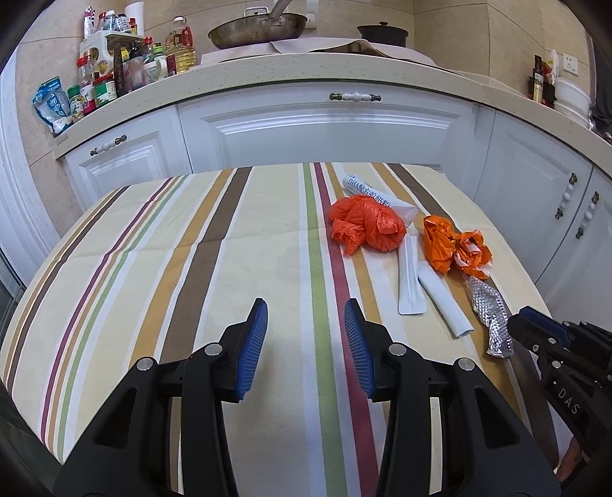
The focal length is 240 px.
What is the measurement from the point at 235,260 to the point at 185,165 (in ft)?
1.267

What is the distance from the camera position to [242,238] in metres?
0.258

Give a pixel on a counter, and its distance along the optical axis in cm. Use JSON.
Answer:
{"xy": [306, 76], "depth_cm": 38.7}

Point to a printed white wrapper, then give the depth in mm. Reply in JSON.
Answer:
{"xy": [363, 187], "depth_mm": 279}

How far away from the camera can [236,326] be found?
3.74 inches

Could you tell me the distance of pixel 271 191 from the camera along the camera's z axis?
342 mm

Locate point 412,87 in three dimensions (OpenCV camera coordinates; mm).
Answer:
(252, -383, 430)

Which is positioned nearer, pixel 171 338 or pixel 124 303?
pixel 171 338

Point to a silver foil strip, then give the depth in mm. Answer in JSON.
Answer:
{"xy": [492, 309], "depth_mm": 148}

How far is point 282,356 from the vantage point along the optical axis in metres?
0.155

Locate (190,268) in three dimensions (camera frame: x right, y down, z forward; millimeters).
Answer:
(-121, 22, 225)

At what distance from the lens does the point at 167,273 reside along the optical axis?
221 mm

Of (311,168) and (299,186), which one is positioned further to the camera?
(311,168)

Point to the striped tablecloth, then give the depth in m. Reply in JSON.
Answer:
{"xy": [153, 267], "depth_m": 0.227}

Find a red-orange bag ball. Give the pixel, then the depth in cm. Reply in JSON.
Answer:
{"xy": [367, 226], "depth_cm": 21.7}

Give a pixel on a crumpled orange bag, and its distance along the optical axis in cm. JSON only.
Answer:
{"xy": [451, 244], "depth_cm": 19.2}

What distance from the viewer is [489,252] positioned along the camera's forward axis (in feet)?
0.600

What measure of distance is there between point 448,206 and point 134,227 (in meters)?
0.471

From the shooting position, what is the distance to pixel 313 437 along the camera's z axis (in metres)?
0.111

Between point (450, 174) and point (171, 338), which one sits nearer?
point (171, 338)

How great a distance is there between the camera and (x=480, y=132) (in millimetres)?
506

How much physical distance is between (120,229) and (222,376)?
0.363 m

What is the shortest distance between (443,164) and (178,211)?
0.694m
